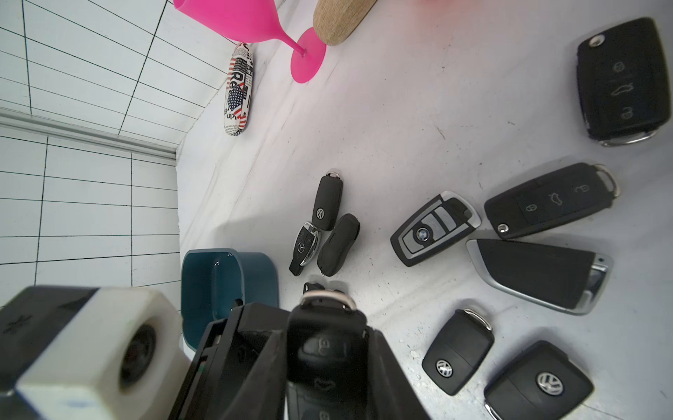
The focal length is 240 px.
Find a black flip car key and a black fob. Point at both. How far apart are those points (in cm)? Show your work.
Black flip car key: at (541, 387), depth ~ 15.9 cm
Black fob: at (335, 250), depth ~ 27.7 cm
Difference in the image plane ~ 15.1 cm
Depth difference = 27.7 - 15.9 = 11.8 cm
Total distance = sqrt(difference in the image plane**2 + depth difference**2) = sqrt(15.1**2 + 11.8**2) = 19.2 cm
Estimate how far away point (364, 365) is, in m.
0.086
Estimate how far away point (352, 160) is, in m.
0.292
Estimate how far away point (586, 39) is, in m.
0.156
